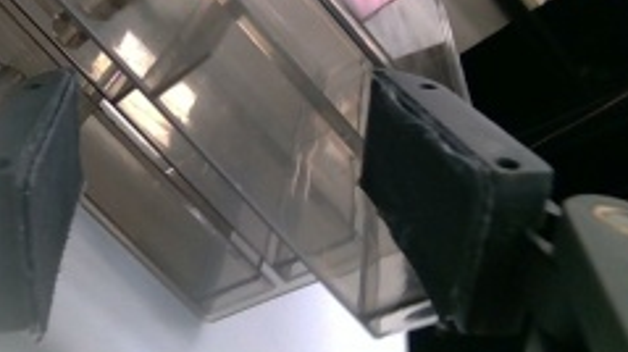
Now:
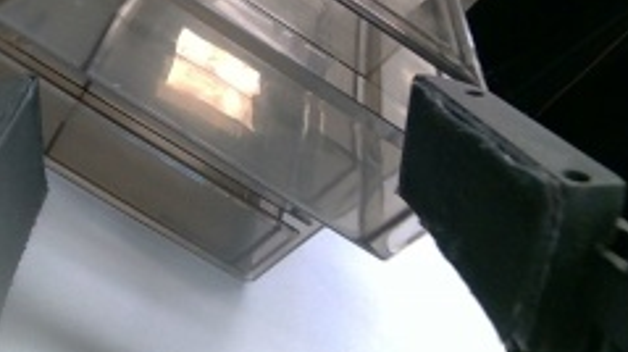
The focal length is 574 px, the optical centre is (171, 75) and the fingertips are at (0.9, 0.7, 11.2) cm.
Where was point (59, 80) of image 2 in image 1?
[85, 84]
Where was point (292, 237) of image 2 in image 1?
[266, 290]
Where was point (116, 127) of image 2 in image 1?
[127, 142]
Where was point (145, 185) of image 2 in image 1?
[135, 206]
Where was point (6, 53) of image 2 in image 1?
[41, 47]
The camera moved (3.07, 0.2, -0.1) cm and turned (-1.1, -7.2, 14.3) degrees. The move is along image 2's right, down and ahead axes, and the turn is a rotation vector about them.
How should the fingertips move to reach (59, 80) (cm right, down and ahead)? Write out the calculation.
Match in image 1: (85, 84)
Lens distortion: small
Without the rotation = (85, 84) rotated by (1.1, 7.2, -14.3) degrees = (161, 85)
Shift in x = 161 − 59 = 102 px
Pixels from centre = 161 − 171 = -10 px
Depth = (focal length × move right − pixels from centre × move ahead) / shift = (574 × 3.07 − (-10) × (-0.1)) / 102 = (1762.18 − 1) / 102 = 1761.18 / 102 = 17.3 cm
Right of the camera = (x − centre x) × depth / focal length = (59 − 171) × 17.3 / 574 = -3.4 cm
Down from the camera = (y − centre y) × depth / focal length = (80 − 75) × 17.3 / 574 = 0.2 cm
From the fingertips = (right, down, depth) − fingertips = (-3.4, 0.2, 17.3) − (0.9, 0.7, 11.2) = (-4.3, -0.5, 6.1) cm
Would the fingertips close on that exact spot? no
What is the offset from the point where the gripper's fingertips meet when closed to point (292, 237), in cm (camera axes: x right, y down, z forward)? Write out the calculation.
Match in image 1: (266, 290)
Lens distortion: small
Without the rotation = (266, 290) rotated by (1.1, 7.2, -14.3) degrees = (391, 245)
Shift in x = 391 − 292 = 99 px
Pixels from centre = 391 − 171 = 220 px
Depth = (focal length × move right − pixels from centre × move ahead) / shift = (574 × 3.07 − 220 × (-0.1)) / 99 = (1762.18 − (-22)) / 99 = 1784.18 / 99 = 18.0 cm
Right of the camera = (x − centre x) × depth / focal length = (292 − 171) × 18.0 / 574 = 3.8 cm
Down from the camera = (y − centre y) × depth / focal length = (237 − 75) × 18.0 / 574 = 5.1 cm
From the fingertips = (right, down, depth) − fingertips = (3.8, 5.1, 18.0) − (0.9, 0.7, 11.2) = (2.9, 4.4, 6.8) cm
Would the fingertips close on that exact spot? no
